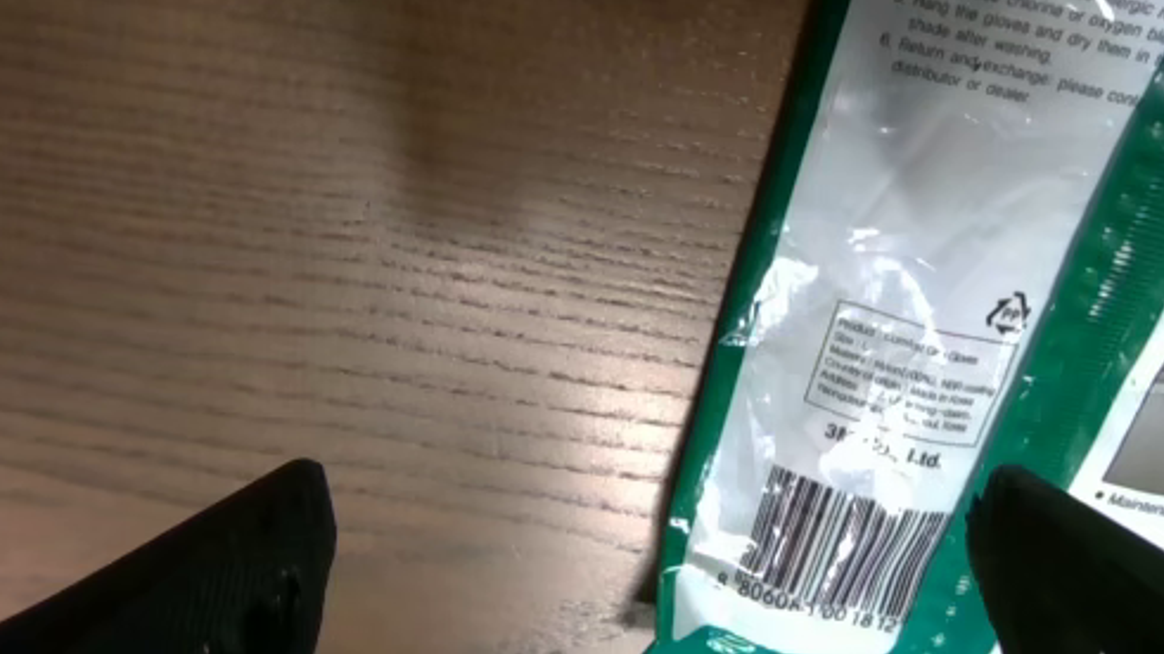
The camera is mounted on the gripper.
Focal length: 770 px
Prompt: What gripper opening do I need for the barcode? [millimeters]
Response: ~36 millimetres

